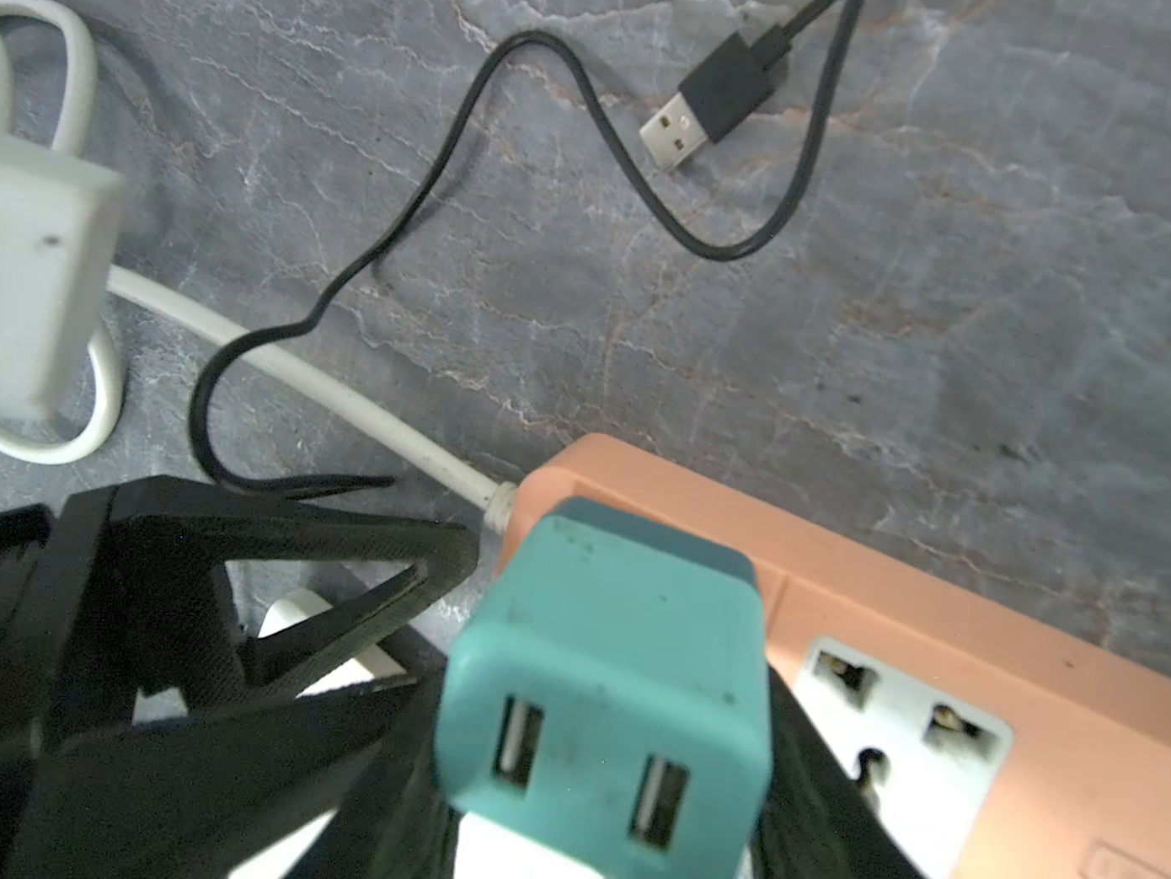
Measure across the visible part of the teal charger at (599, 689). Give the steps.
Physical span ≈ 3.9 cm
Opposite edges: (459, 639), (771, 750)
Apparent span = √((771 - 459)² + (750 - 639)²) = 331 px
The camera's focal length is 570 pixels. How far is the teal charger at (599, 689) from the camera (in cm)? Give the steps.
Depth = focal length × physical span / apparent span = 570 × 3.9 / 331 = 6.7 cm
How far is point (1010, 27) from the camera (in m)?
0.110
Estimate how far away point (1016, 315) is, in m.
0.114
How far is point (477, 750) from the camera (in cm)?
6.9
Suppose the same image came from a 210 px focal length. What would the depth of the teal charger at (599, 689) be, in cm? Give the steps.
Depth = focal length × physical span / apparent span = 210 × 3.9 / 331 = 2.5 cm
